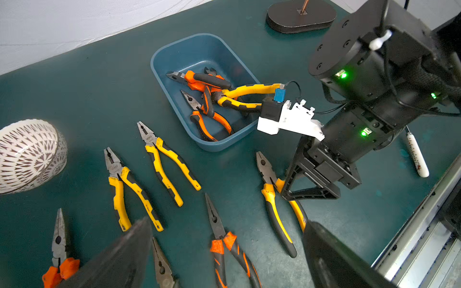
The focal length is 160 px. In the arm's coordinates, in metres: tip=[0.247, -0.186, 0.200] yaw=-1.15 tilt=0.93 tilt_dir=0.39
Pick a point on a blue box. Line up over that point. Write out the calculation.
Blue box: pixel (200, 51)
Spot straight below the gripper: (223, 227)
Offset right in the image ≈ -0.058 m
Offset up in the image ≈ 0.355 m
Image right, in the arm's axes = (cos(yaw), sin(yaw)) = (cos(-1.15), sin(-1.15)) = (0.408, -0.913)
Image up, in the arm's axes = (-sin(yaw), cos(yaw)) = (0.913, 0.408)
Move = offset right × image right + offset up × image up = -0.058 × (0.408, -0.913) + 0.355 × (0.913, 0.408) = (0.300, 0.198) m
Goal = tip + move = (0.247, -0.186) + (0.300, 0.198) = (0.547, 0.012) m
Length of the move = √(0.300² + 0.198²) = 0.359 m
Already lined up (within 0.02 m)? 0.359 ≥ 0.02, so no
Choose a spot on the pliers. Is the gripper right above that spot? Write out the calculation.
Pliers: pixel (119, 171)
Spot straight below the gripper: (223, 227)
Offset right in the image ≈ -0.185 m
Offset up in the image ≈ 0.084 m
Image right, in the arm's axes = (cos(yaw), sin(yaw)) = (cos(-1.15), sin(-1.15)) = (0.408, -0.913)
Image up, in the arm's axes = (-sin(yaw), cos(yaw)) = (0.913, 0.408)
Move = offset right × image right + offset up × image up = -0.185 × (0.408, -0.913) + 0.084 × (0.913, 0.408) = (0.001, 0.203) m
Goal = tip + move = (0.247, -0.186) + (0.001, 0.203) = (0.248, 0.017) m
Length of the move = √(0.001² + 0.203²) = 0.203 m
Lined up (within 0.02 m)? 0.203 ≥ 0.02, so no
